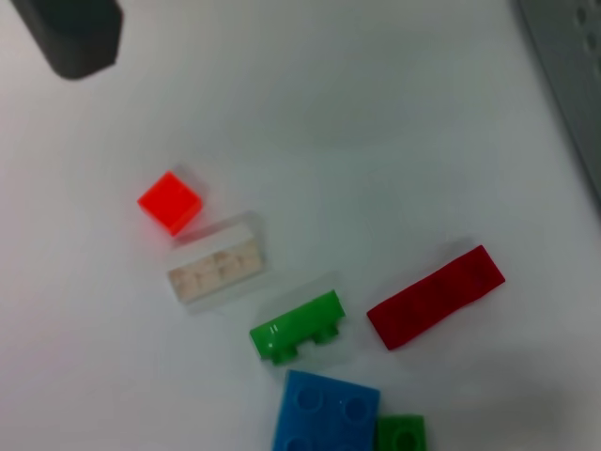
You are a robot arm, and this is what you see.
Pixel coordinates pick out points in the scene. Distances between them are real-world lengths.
Prompt: How far is pixel (276,143) located from pixel (388,171)?
Response: 4.4 centimeters

Prompt: Guess how far pixel (276,143) is from the lens.
Response: 21.7 centimeters

Prompt: Say the depth of pixel (99,127).
Response: 21.1 centimeters

Prompt: How far off is pixel (388,171) from whoever took this picture?
Response: 21.9 centimeters

Prompt: Pixel (281,209) — depth?
Response: 21.0 centimeters

Prompt: What's the depth to pixel (225,172)?
Response: 21.2 centimeters

